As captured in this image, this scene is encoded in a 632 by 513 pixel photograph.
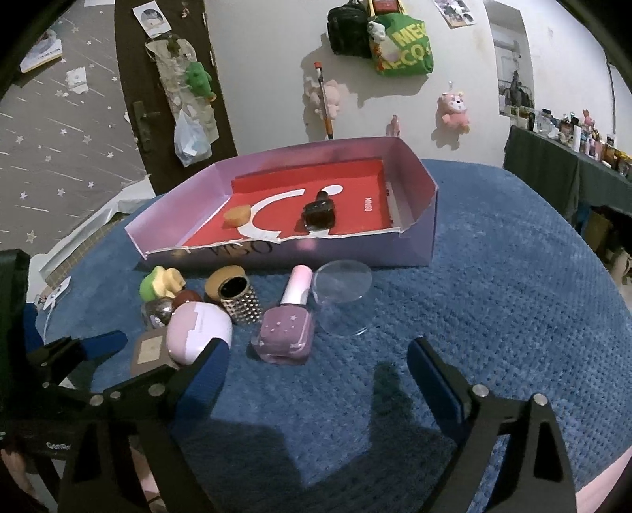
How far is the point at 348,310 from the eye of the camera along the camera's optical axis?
14.2cm

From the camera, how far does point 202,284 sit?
0.219m

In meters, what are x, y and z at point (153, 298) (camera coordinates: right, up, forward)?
(-0.147, -0.022, 0.182)

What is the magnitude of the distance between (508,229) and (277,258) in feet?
0.827

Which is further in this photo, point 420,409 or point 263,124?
point 263,124

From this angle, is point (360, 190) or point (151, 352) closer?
point (151, 352)

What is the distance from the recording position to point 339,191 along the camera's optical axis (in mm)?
325

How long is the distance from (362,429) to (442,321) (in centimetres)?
8.7

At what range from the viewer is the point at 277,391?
0.423ft

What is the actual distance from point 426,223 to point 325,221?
0.376 ft

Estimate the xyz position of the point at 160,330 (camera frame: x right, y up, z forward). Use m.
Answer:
(-0.120, -0.044, 0.156)

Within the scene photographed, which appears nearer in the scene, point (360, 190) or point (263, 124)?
point (360, 190)

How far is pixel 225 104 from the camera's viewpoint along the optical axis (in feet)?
4.123

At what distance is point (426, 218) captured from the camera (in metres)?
0.156

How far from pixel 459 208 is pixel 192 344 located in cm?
30.4

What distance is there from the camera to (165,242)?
0.919 feet

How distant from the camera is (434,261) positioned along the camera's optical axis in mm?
189

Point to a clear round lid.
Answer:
(341,299)
